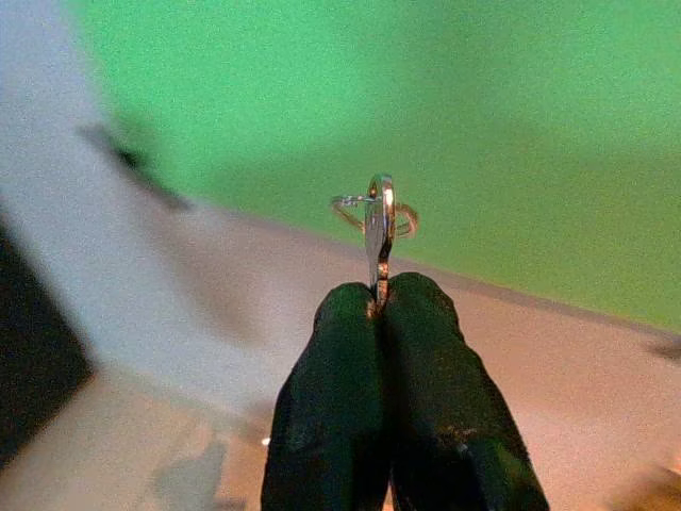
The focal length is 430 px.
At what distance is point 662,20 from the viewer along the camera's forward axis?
0.193m

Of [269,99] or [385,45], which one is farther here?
[269,99]

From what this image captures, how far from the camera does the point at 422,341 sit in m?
0.069

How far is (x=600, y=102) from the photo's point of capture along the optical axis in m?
0.222

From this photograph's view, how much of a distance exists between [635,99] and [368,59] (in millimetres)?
143

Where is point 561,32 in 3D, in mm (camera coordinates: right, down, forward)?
(109, -107, 210)

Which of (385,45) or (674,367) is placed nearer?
(385,45)

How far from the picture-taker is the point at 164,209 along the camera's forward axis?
438 millimetres

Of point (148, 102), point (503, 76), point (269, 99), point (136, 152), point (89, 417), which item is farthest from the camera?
point (89, 417)

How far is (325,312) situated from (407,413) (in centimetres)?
2.8

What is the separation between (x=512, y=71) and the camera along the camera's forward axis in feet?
0.753

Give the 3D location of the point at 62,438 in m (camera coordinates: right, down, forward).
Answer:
(-0.522, 0.353, 0.806)

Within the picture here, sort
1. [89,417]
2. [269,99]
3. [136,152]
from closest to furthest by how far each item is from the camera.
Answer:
[269,99] → [136,152] → [89,417]

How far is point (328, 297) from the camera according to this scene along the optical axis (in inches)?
3.46

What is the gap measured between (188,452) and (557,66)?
0.824 meters

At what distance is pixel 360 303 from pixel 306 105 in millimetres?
239

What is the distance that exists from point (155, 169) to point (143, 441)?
61.1cm

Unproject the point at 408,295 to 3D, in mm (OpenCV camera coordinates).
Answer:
(13, 9, 84)

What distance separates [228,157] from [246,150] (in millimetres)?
22

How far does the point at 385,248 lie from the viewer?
3.59 inches

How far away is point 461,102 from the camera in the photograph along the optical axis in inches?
9.86

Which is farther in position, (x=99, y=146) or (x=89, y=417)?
(x=89, y=417)

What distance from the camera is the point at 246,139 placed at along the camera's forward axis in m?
0.334
